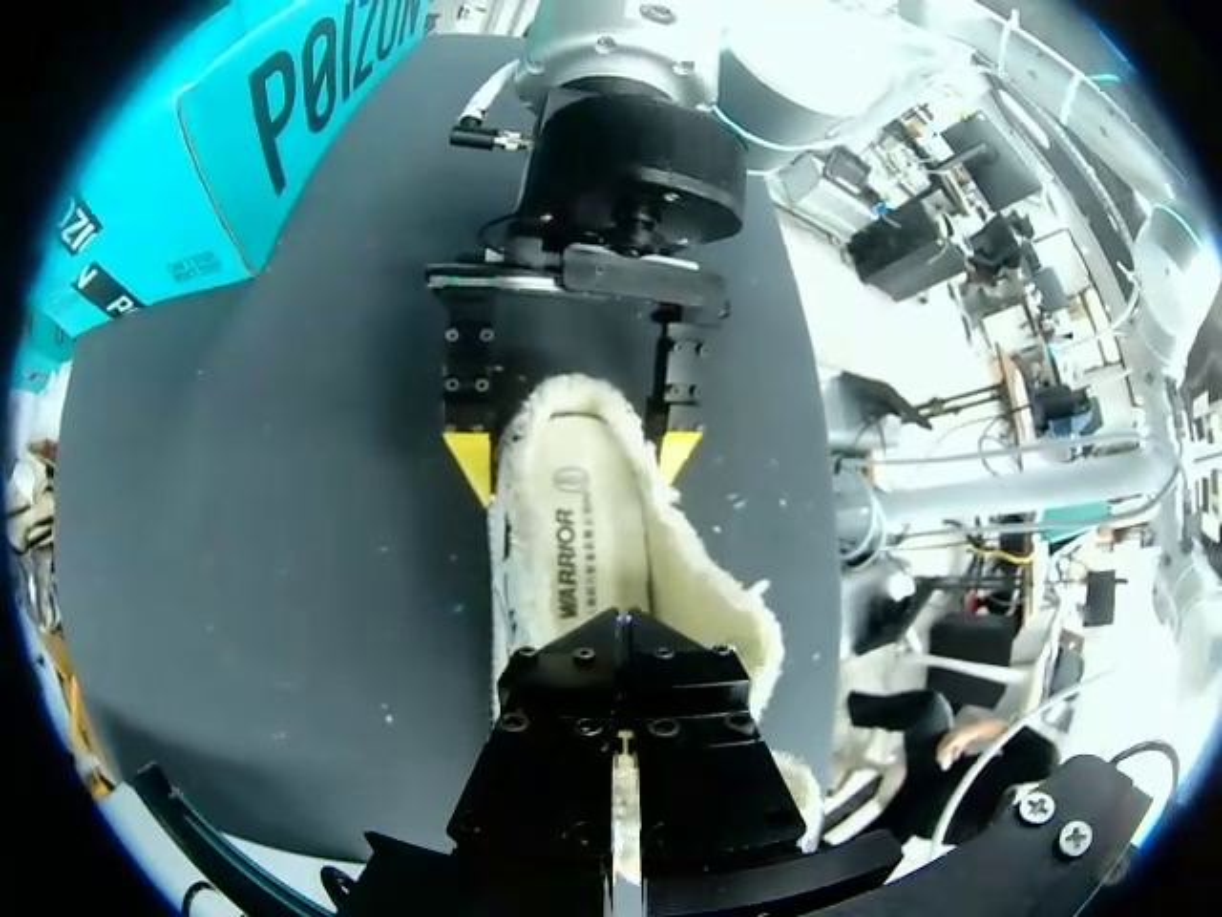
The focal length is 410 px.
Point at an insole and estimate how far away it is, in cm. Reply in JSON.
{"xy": [600, 553], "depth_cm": 17.8}
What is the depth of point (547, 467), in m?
0.178
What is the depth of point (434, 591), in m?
0.178
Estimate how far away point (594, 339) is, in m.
0.233
